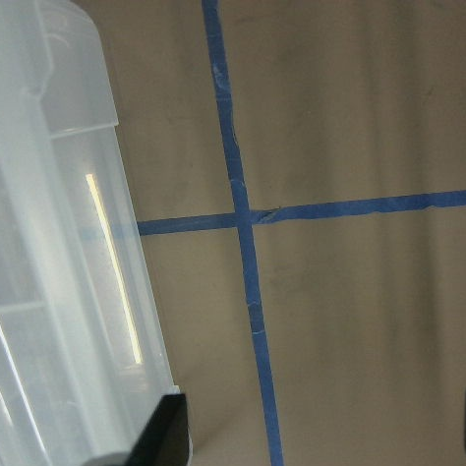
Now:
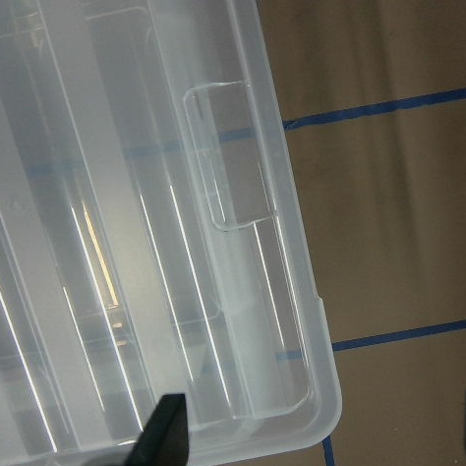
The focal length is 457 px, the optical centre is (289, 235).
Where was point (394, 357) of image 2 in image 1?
out of view
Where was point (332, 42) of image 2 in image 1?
[338, 100]
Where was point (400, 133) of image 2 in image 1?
[431, 241]
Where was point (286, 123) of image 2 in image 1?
[259, 214]
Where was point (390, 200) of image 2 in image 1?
[407, 331]
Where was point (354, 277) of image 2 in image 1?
[345, 425]
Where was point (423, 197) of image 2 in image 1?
[456, 332]
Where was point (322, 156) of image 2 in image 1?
[311, 264]
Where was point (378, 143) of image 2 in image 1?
[397, 252]
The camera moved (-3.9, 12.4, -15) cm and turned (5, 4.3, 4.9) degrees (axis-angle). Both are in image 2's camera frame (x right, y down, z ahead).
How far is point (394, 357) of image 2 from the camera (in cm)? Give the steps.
Same point in image 1: out of view, so can't triangulate
Estimated depth ≈ 50.3 cm
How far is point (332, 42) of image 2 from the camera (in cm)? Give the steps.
Same point in image 1: (338, 100)
Lens distortion: small
Without the rotation = (338, 100) rotated by (-5, -4.3, -4.9) degrees = (293, 141)
Disparity in y = 141 − 42 = 99 px
Pixels from centre = 141 − 235 = -94 px
Depth = (focal length × move down − pixels from centre × move ahead) / disparity = (457 × 12.4 − (-94) × (-15)) / 99 = (5666.8 − 1410) / 99 = 4256.8 / 99 = 43.0 cm
